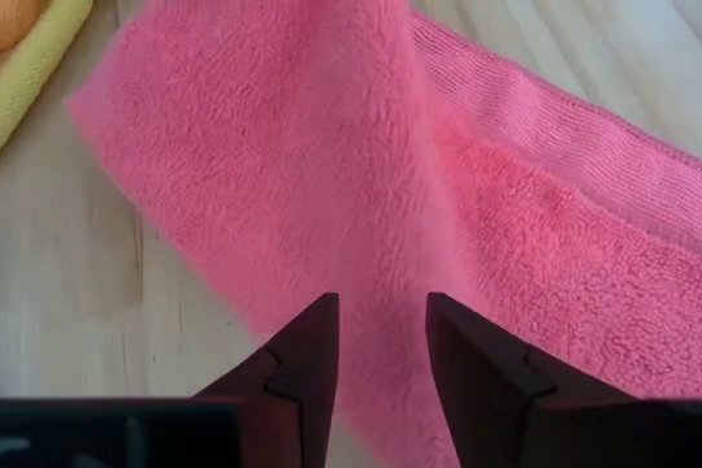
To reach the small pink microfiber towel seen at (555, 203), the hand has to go right.
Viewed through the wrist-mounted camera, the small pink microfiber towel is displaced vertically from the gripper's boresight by 1.0 centimeters up.
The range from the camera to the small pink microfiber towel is 16.4 centimeters.
